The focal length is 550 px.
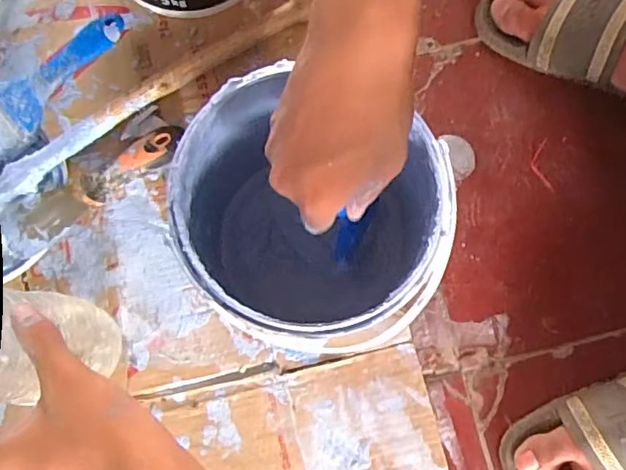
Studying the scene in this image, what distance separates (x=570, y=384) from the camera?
1.686 feet

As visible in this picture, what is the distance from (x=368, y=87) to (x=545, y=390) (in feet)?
1.262

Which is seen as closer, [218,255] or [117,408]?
[117,408]

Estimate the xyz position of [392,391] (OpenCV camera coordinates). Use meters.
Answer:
(0.074, 0.144, 0.504)

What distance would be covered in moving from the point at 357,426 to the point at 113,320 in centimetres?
24.8

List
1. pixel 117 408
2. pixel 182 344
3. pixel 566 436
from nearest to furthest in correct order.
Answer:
pixel 117 408, pixel 566 436, pixel 182 344

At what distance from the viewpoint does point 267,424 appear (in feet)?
1.650

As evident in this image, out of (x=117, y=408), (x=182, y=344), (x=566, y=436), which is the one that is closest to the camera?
(x=117, y=408)

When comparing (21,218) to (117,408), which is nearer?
(117,408)

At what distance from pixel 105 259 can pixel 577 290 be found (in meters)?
0.461

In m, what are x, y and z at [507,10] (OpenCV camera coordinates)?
(0.196, -0.227, 0.552)

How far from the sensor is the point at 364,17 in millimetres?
243

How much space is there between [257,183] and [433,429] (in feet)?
0.951

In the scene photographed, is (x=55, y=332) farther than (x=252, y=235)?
No

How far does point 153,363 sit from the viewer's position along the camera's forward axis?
516 millimetres

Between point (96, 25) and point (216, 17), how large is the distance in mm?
121

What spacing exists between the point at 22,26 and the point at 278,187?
44.5 cm

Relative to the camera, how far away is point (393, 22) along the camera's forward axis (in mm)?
243

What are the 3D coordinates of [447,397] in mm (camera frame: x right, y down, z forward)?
(126, 152, 513)

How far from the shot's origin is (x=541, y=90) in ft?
1.866

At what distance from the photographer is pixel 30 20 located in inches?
22.99

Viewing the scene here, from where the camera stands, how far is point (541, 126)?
1.832 feet

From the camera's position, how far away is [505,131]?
1.835ft
